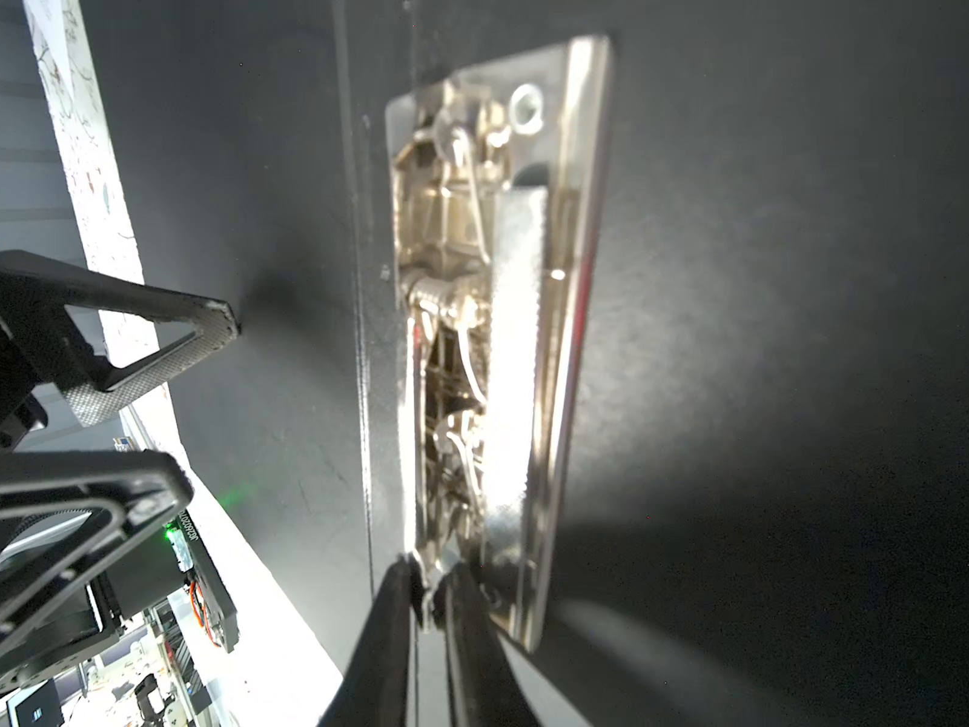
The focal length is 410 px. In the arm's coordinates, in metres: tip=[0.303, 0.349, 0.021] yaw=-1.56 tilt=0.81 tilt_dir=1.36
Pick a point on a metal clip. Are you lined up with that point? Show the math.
Metal clip: at (514, 117)
Spot straight below the gripper: (427, 588)
Gap right in the picture: about 0.016 m
Gap up in the picture: about 0.090 m
Picture right, in the arm's axes = (cos(yaw), sin(yaw)) = (cos(-1.56), sin(-1.56)) = (0.011, -1.000)
Picture up, in the arm's axes = (-sin(yaw), cos(yaw)) = (1.000, 0.011)
Move = gap right * picture right + gap up * picture up = 0.016 * (0.011, -1.000) + 0.090 * (1.000, 0.011) = (0.090, -0.015) m
Target = tip + move = (0.303, 0.349) + (0.090, -0.015) = (0.393, 0.334) m
Distance to move = sqrt(0.090^2 + (-0.015)^2) = 0.091 m
Lined up (within 0.02 m)? 0.091 >= 0.02, so no
